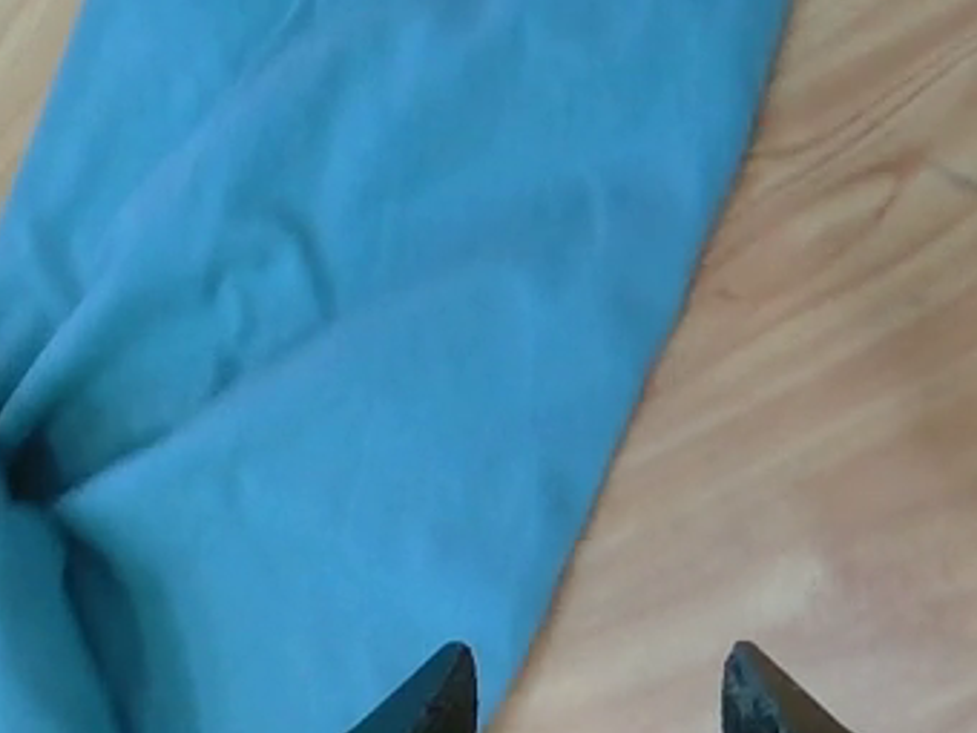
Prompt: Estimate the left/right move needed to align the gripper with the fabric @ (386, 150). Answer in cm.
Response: 6 left

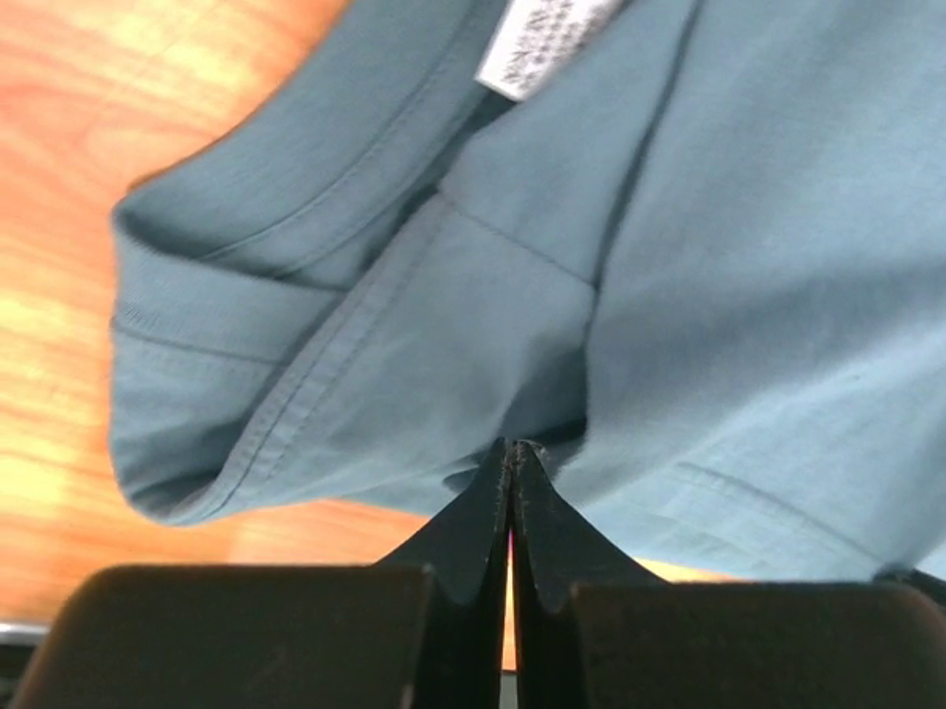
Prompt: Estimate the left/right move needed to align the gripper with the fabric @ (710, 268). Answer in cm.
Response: 5 right

